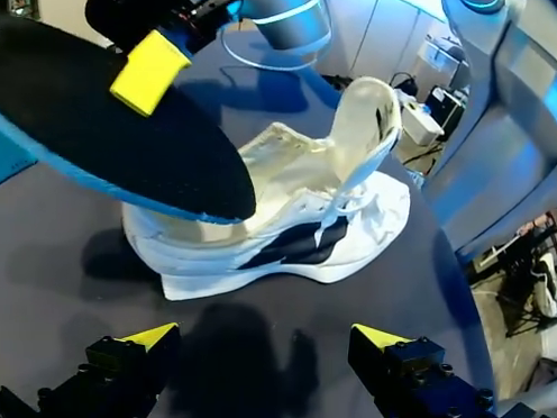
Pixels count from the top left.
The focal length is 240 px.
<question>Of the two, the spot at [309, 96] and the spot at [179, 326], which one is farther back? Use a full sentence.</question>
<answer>Given the spot at [309, 96] and the spot at [179, 326], the farther one from the lens is the spot at [309, 96].</answer>
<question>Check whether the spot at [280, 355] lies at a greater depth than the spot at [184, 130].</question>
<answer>Yep.</answer>
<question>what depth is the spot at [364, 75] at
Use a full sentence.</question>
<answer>The distance from the camera to the spot at [364, 75] is 224.7 cm.</answer>
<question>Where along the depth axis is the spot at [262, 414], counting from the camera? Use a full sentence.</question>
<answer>Relative to the camera, the spot at [262, 414] sits at a depth of 14.7 cm.</answer>
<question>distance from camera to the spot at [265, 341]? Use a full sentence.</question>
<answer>The spot at [265, 341] appears at a camera distance of 18.8 cm.</answer>
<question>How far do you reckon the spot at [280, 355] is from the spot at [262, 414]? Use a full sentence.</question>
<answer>The segment joining the spot at [280, 355] and the spot at [262, 414] has a length of 5.9 cm.</answer>
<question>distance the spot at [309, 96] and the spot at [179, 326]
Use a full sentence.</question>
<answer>distance from the spot at [309, 96] to the spot at [179, 326] is roughly 46.5 cm</answer>
